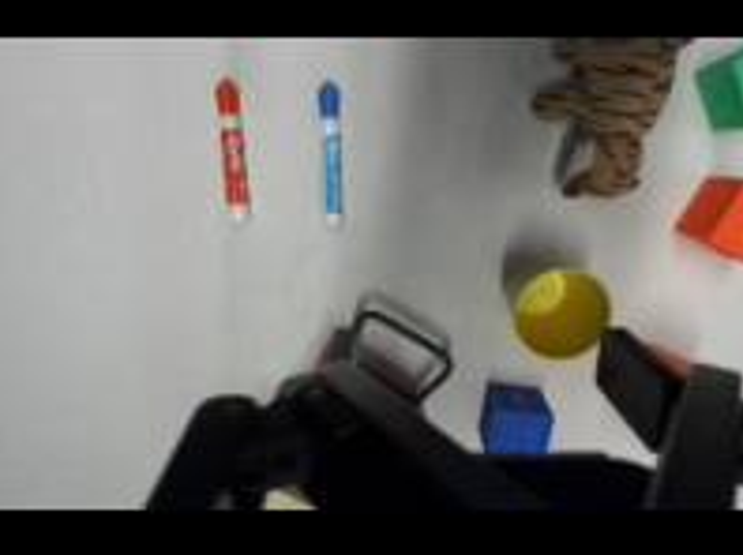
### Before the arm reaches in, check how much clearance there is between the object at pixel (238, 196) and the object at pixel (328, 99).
7cm

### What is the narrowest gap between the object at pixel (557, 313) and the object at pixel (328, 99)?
16cm

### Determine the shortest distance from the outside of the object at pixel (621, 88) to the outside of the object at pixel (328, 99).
17cm

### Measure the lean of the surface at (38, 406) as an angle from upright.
90 degrees

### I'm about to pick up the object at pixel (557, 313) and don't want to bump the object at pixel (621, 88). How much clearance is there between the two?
6cm

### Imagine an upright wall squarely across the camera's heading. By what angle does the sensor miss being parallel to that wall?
75 degrees

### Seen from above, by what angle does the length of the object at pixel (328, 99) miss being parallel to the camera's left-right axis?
89 degrees

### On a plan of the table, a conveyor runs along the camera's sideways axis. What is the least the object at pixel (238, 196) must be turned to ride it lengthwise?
88 degrees

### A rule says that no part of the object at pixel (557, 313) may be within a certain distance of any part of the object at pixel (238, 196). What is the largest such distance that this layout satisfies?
25cm

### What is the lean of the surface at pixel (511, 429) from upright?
87 degrees

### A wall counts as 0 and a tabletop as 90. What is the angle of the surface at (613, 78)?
52 degrees

